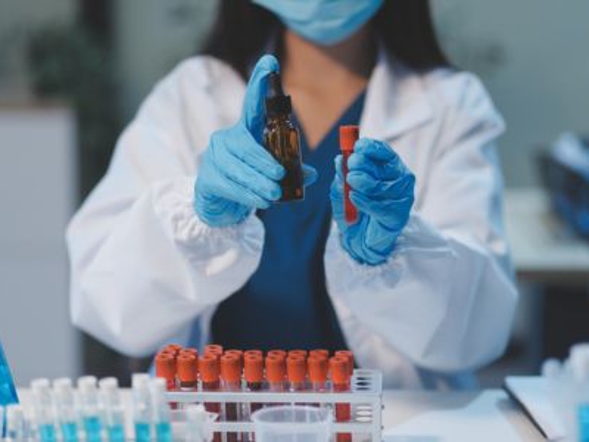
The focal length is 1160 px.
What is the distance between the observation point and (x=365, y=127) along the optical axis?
5.57ft

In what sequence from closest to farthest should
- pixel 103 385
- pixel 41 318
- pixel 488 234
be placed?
pixel 103 385, pixel 488 234, pixel 41 318

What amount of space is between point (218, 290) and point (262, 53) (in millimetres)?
465

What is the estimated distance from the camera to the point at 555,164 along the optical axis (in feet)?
8.36

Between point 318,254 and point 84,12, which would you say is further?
point 84,12

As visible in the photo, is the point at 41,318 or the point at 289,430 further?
the point at 41,318

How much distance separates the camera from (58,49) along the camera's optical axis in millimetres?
3007

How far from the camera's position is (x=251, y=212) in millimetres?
1402

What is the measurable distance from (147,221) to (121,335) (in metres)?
0.17

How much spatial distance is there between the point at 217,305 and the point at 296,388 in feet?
1.77

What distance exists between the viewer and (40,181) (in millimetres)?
2883

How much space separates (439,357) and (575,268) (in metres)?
0.72

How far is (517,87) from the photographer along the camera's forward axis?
327 centimetres

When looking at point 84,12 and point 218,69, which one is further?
point 84,12

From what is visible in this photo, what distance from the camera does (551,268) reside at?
2.18 meters

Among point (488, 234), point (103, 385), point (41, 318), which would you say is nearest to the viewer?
point (103, 385)

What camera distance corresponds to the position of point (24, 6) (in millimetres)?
3244

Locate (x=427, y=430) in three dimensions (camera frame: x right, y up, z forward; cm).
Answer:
(15, -24, 130)

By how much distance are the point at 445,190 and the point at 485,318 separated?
7.7 inches

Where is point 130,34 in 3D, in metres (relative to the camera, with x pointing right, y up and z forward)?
(-0.46, 0.52, 3.29)

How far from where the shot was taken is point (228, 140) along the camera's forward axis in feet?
4.17

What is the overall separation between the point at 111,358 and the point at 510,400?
2.05 meters

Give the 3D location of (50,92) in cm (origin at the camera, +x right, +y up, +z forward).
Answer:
(-61, 32, 295)
